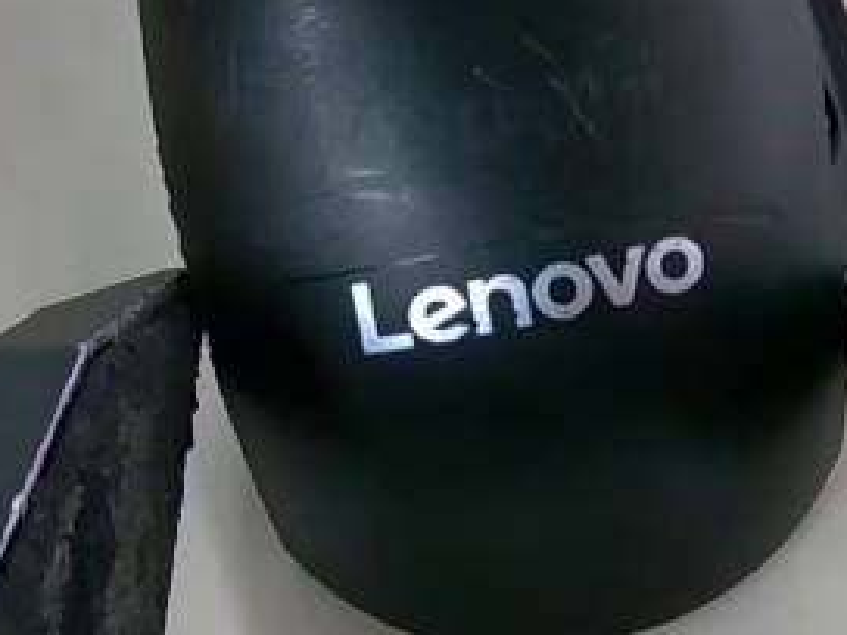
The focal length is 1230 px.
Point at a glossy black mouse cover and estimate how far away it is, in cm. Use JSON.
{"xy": [515, 107], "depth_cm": 9.6}
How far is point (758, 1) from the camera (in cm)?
10.6
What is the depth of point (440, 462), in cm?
9.6
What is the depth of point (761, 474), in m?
0.098
